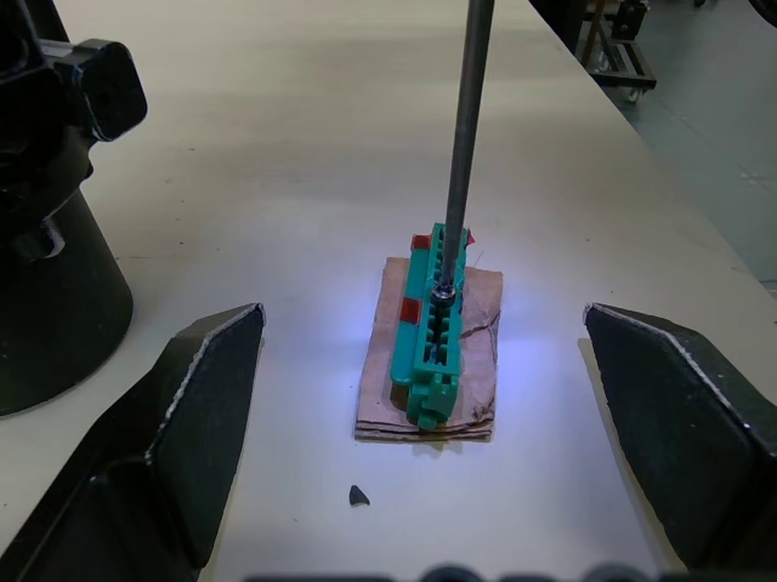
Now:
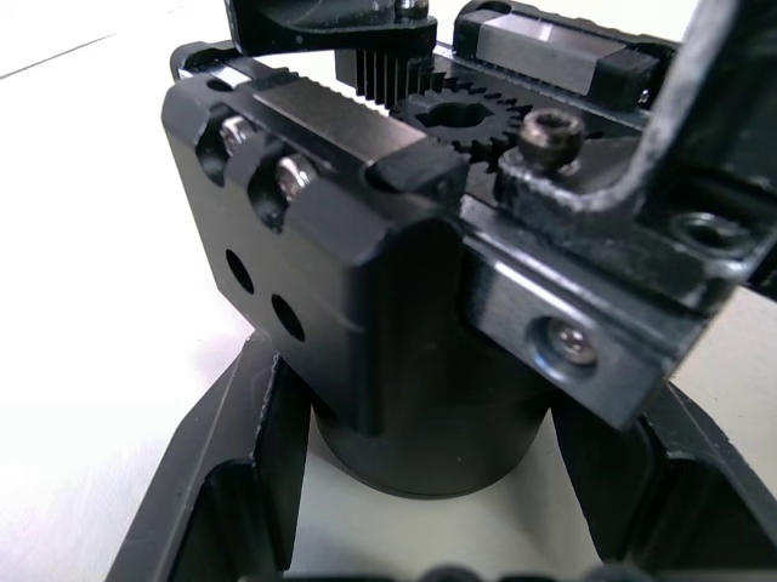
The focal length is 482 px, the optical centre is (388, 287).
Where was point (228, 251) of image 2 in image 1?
out of view
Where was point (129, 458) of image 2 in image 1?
out of view
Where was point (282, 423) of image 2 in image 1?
on the gripper
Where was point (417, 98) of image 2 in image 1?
out of view
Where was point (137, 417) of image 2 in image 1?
out of view
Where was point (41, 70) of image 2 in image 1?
out of view
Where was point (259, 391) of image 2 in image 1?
on the gripper
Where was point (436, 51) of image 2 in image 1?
out of view
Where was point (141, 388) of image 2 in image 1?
out of view
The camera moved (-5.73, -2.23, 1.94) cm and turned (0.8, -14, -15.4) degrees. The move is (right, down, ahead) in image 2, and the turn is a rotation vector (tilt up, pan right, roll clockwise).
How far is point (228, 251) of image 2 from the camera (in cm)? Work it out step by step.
Same point in image 1: out of view, so can't triangulate
Depth by eye: about 5.7 cm
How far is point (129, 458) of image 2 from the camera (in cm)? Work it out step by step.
Same point in image 1: out of view, so can't triangulate
Depth by eye: about 8.9 cm
